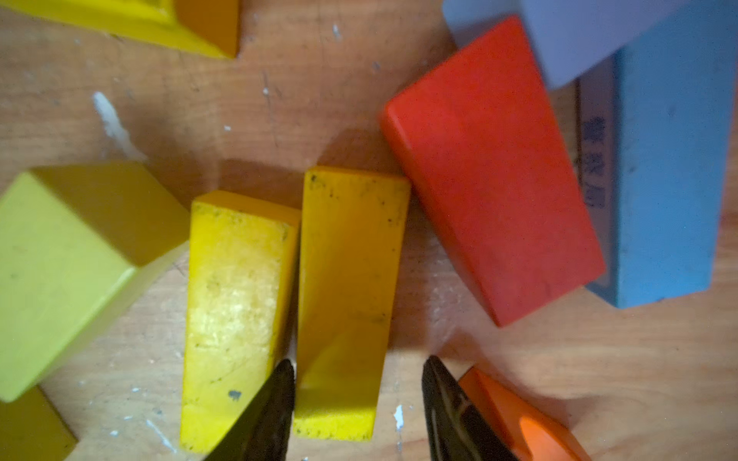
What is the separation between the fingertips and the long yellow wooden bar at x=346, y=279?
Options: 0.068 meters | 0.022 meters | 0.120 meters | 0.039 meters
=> 0.039 meters
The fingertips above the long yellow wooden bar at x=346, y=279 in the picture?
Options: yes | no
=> no
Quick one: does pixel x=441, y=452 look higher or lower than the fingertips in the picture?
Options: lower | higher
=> lower
